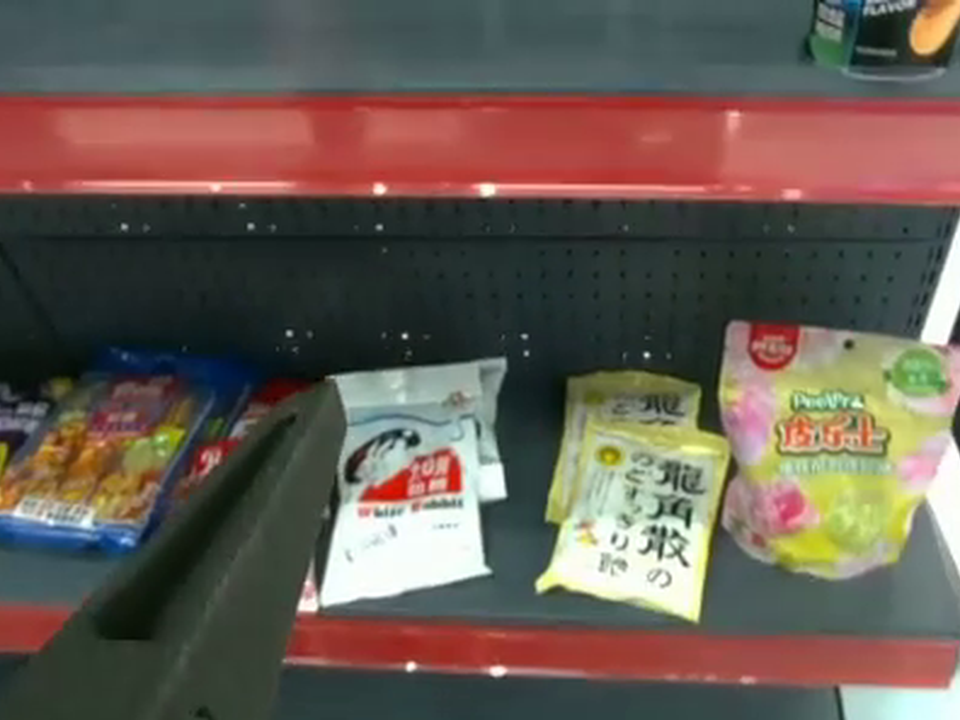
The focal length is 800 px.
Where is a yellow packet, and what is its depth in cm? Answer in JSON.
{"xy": [631, 546], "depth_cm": 65.5}
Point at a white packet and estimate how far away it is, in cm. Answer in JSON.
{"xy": [406, 546], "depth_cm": 65.9}
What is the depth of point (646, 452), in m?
0.730
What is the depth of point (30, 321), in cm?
82.0
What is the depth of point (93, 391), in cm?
78.2
